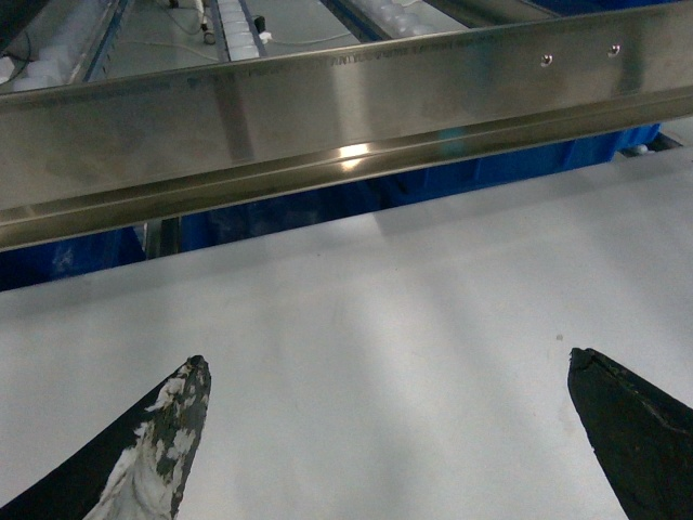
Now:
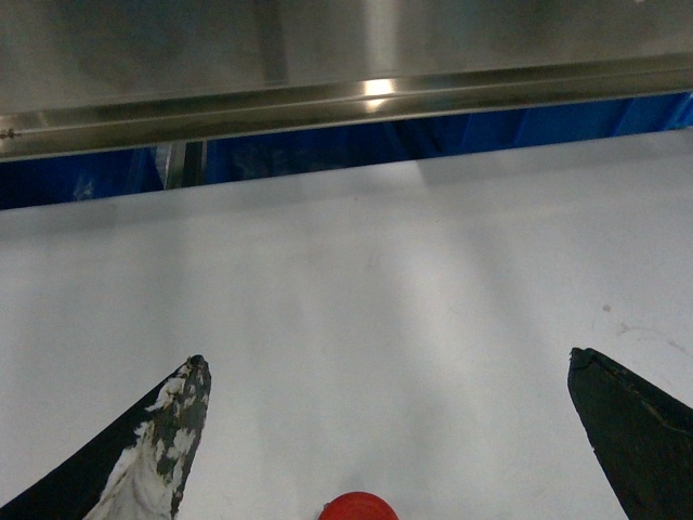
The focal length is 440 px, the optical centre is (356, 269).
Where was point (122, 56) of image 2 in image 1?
[87, 155]
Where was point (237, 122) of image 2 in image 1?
[198, 199]
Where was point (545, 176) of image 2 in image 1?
[494, 216]
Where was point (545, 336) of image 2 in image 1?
[504, 370]
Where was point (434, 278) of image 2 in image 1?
[397, 324]
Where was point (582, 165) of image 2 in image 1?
[527, 203]
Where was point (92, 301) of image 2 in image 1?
[70, 377]
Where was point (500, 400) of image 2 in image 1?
[466, 437]
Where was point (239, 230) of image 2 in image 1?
[210, 294]
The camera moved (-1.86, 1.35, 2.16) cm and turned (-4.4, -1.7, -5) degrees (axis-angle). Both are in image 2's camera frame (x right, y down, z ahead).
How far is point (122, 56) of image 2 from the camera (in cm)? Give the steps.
Same point in image 1: (87, 155)
Lens distortion: small
With the camera's turn undone = (87, 155) rotated by (4.4, 1.7, 5) degrees = (111, 98)
Shift in y = 98 - 56 = 42 px
Pixels from centre = 98 - 269 = -171 px
Depth = (focal length * move down - pixels from centre * move ahead) / shift = (440 * 1.35 - (-171) * 2.16) / 42 = (594 - (-369.36)) / 42 = 963.36 / 42 = 22.9 cm
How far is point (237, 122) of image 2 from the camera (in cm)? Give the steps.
Same point in image 1: (198, 199)
Lens distortion: small
With the camera's turn undone = (198, 199) rotated by (4.4, 1.7, 5) degrees = (218, 152)
Shift in y = 152 - 122 = 30 px
Pixels from centre = 152 - 269 = -117 px
Depth = (focal length * move down - pixels from centre * move ahead) / shift = (440 * 1.35 - (-117) * 2.16) / 30 = (594 - (-252.72)) / 30 = 846.72 / 30 = 28.2 cm
